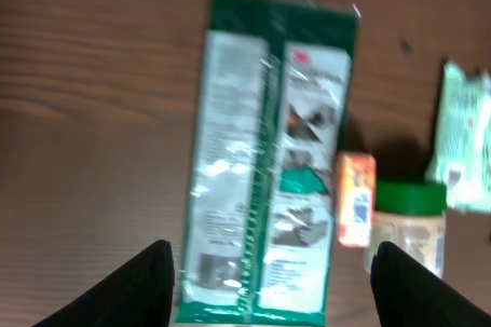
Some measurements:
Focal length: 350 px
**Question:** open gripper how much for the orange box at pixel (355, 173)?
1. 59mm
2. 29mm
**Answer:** 2.

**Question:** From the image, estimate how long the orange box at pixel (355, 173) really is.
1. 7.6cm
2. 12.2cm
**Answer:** 1.

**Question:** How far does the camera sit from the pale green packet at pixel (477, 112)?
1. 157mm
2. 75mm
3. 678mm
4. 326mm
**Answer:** 4.

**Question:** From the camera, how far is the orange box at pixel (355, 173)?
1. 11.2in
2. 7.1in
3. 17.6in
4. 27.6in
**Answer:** 1.

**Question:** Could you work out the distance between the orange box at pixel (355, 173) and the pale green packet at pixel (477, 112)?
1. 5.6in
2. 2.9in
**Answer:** 1.

